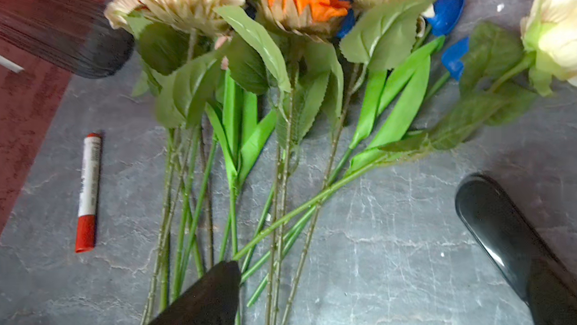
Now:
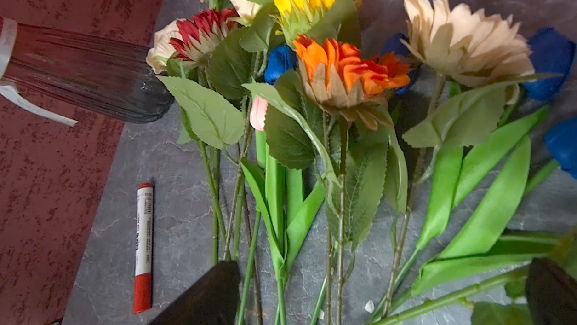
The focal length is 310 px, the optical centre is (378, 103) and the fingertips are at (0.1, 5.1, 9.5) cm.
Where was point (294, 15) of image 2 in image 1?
out of view
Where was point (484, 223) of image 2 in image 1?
[398, 118]
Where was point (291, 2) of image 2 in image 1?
out of view
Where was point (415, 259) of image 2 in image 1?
[348, 156]
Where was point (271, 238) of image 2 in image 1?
[226, 158]
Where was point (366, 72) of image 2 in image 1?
out of view
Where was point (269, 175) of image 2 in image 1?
[227, 104]
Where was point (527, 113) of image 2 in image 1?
[430, 40]
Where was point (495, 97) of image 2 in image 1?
[408, 24]
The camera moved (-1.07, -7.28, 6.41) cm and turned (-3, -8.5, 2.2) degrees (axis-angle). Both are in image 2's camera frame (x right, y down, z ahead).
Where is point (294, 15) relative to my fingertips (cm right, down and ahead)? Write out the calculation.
Match in image 1: out of view, so can't triangulate
Depth ≈ 26.4 cm
Right of the camera ≈ -7.1 cm
Down from the camera ≈ -7.0 cm
From the fingertips = (right, down, depth) − fingertips = (-7.1, -7.0, 26.4) − (0.1, 5.1, 9.5) = (-7.2, -12.1, 16.9) cm
Is that point where the fingertips would close? no
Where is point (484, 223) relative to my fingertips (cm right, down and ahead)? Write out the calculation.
Match in image 1: (398, 118)
Lens distortion: small
Corrected for the turn = (398, 118) rotated by (3, 8.5, -2.2) degrees = (445, 100)
Shift in y = 100 − 223 = -123 px
Pixels from centre = 100 − 103 = -3 px
Depth = (focal length × move down − pixels from centre × move ahead) / shift = (310 × (-7.28) − (-3) × 6.41) / (-123) = (-2256.8 − (-19.23)) / (-123) = -2237.57 / (-123) = 18.2 cm
Right of the camera ≈ 6.3 cm
Down from the camera ≈ 6.6 cm
From the fingertips = (right, down, depth) − fingertips = (6.3, 6.6, 18.2) − (0.1, 5.1, 9.5) = (6.2, 1.5, 8.7) cm
Is that point where the fingertips would close? no
